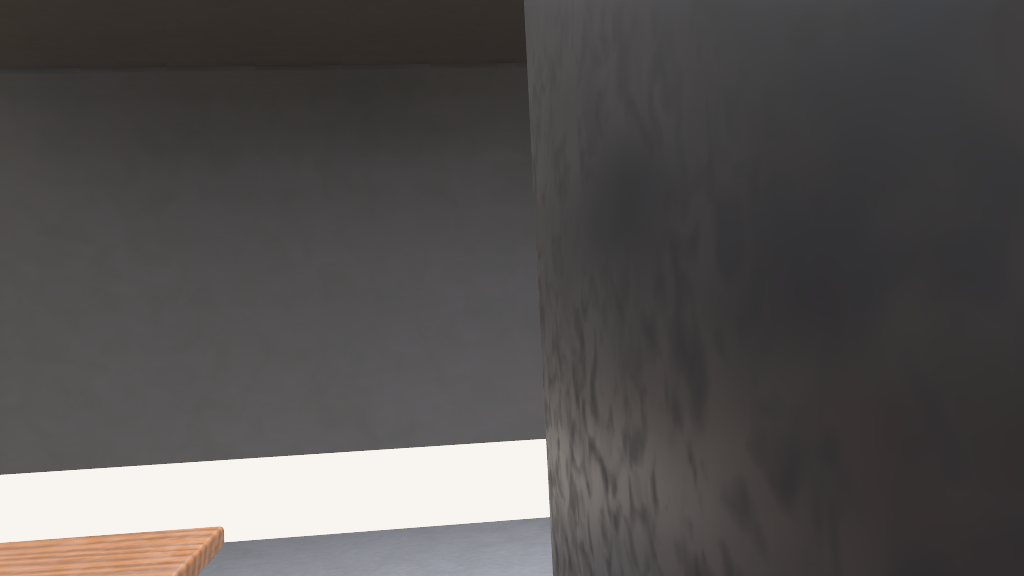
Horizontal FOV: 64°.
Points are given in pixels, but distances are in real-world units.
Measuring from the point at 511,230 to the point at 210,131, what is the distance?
3.48m

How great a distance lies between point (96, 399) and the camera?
869.7 cm

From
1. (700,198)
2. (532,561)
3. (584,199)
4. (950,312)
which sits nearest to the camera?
(950,312)

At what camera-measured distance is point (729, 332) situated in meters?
0.25

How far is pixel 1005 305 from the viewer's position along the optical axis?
0.13m

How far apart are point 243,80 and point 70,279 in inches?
111.04

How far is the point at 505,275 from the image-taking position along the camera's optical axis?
9.27 metres

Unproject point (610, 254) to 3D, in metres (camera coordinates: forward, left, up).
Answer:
(0.396, -0.048, 0.016)

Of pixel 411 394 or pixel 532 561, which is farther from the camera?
pixel 411 394

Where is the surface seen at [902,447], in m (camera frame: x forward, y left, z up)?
(0.162, -0.077, -0.032)

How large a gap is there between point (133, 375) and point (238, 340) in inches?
44.99

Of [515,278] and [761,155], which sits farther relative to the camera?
[515,278]

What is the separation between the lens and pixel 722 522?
26.3 cm

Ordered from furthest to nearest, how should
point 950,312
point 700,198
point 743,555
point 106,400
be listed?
point 106,400 > point 700,198 > point 743,555 > point 950,312

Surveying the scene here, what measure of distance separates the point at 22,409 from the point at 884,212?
10.01 m

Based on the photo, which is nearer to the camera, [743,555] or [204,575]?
[743,555]

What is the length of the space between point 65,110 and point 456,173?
4239 mm

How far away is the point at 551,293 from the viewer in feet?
1.88

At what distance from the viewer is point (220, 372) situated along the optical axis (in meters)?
8.86

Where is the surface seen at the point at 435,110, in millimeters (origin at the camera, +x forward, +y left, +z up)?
(9268, 865, 2007)

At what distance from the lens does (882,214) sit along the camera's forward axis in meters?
0.17

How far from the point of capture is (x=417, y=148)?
9.22 m

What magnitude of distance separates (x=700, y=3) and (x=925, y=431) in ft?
0.53
